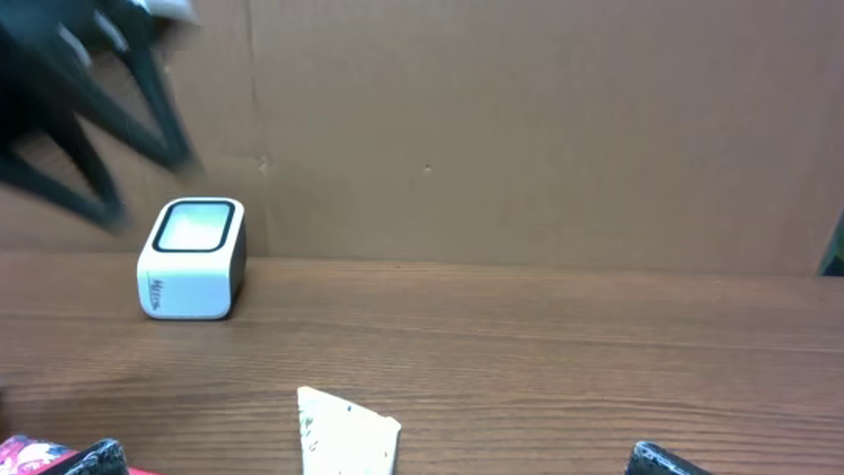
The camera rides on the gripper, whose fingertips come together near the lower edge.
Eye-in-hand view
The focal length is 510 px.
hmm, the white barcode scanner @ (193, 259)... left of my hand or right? left
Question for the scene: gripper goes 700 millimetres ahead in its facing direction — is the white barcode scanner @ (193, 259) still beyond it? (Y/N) N
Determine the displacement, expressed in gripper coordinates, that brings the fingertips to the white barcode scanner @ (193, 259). 174 millimetres left, then 113 millimetres down, then 382 millimetres forward
